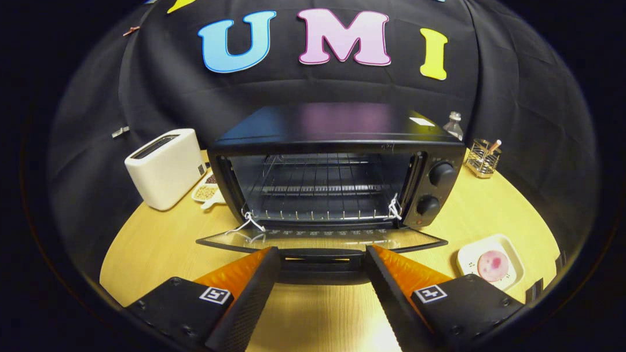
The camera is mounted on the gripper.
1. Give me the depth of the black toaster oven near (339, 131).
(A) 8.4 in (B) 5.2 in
A
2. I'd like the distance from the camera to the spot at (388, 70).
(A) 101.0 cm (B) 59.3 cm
B
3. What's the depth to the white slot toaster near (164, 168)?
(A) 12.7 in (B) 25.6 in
A
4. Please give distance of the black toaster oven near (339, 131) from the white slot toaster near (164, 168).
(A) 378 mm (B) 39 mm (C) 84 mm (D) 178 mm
A
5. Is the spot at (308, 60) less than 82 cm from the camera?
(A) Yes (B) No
A
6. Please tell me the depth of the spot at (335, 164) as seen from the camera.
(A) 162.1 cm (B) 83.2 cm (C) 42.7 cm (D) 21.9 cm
C
